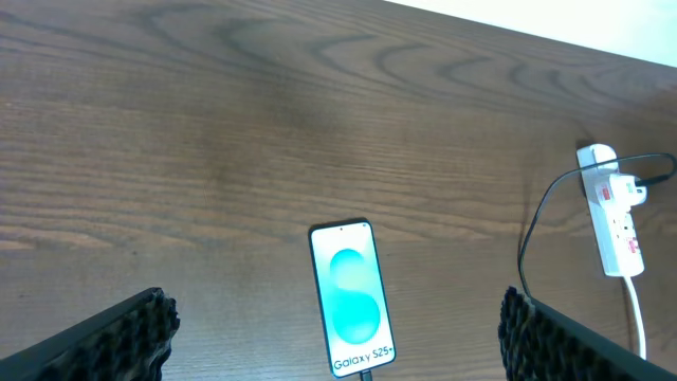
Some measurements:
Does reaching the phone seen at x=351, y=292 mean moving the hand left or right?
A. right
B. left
A.
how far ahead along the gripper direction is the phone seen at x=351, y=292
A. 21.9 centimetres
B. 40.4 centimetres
A.
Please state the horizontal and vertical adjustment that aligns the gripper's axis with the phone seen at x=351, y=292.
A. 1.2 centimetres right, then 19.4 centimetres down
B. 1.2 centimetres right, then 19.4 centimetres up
A.
